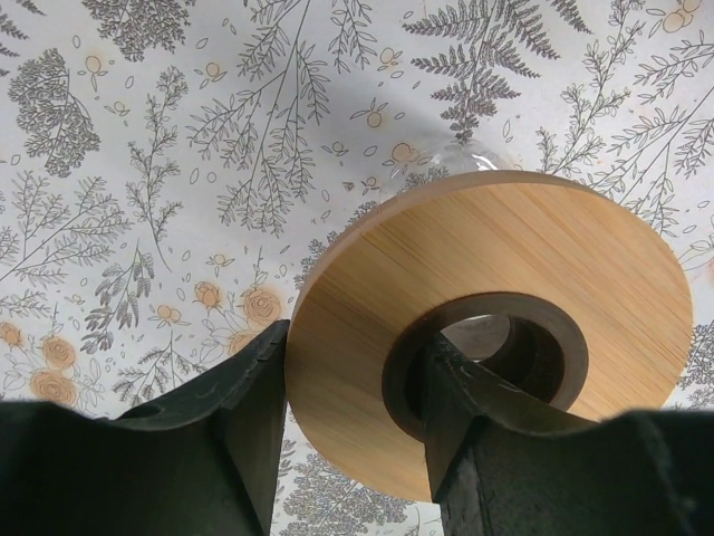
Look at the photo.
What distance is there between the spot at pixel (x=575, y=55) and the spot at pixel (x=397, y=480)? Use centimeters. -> 22.5 centimeters
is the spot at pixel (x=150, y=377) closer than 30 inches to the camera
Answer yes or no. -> Yes
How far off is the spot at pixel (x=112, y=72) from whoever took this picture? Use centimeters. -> 25.2 centimeters
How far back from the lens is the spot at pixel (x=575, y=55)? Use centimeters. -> 22.7 centimeters
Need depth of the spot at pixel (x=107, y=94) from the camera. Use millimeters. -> 258 millimeters
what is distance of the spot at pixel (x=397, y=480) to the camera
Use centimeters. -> 15.1 centimeters
